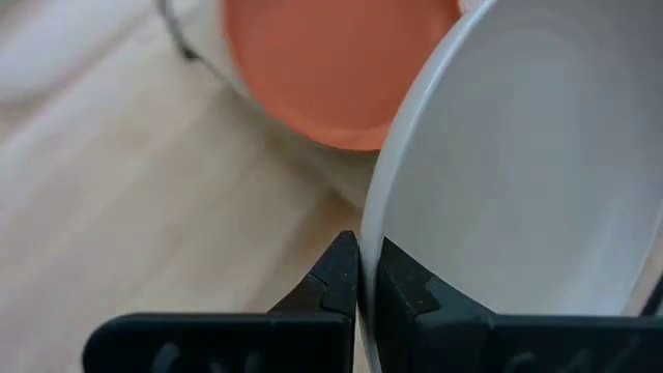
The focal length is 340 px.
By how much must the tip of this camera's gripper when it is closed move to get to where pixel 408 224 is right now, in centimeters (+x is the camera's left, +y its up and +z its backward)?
(-1.6, 0.7, -0.6)

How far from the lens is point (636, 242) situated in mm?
181

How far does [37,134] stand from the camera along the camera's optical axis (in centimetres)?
27.2

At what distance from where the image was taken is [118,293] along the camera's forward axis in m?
0.281

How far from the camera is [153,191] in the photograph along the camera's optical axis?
0.292 m

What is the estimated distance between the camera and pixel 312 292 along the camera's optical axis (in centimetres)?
6.6

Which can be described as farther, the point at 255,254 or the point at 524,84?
the point at 255,254

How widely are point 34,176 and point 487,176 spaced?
334mm

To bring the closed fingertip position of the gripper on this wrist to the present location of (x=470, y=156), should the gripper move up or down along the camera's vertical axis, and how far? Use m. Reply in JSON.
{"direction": "up", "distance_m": 0.031}

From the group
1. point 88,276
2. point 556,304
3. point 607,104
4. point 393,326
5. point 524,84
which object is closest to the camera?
point 393,326

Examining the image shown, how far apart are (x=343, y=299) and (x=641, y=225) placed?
20.2 centimetres

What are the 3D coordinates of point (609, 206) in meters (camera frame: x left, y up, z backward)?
(-0.144, -0.009, -0.174)

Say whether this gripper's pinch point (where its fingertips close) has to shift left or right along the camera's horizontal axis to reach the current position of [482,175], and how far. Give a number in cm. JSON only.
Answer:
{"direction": "right", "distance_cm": 4.8}

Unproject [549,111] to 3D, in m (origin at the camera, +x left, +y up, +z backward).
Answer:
(-0.089, 0.032, -0.137)

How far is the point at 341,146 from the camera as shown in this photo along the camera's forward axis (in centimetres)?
24.6

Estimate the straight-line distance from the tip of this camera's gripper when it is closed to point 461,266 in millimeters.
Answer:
53

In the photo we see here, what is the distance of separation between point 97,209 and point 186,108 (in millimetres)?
114

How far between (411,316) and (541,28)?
11.5cm

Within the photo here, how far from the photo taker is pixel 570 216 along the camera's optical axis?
0.165 metres

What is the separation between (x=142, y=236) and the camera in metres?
0.288

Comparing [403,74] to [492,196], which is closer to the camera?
[492,196]

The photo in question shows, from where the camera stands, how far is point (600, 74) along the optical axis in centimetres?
14.0

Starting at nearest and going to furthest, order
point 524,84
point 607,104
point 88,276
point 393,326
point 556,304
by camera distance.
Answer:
point 393,326
point 524,84
point 607,104
point 556,304
point 88,276

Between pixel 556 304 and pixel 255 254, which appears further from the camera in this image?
pixel 255 254

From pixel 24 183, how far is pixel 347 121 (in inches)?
10.45

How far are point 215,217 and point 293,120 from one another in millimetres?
124

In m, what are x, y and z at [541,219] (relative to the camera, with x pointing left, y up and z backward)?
(-0.097, -0.014, -0.156)
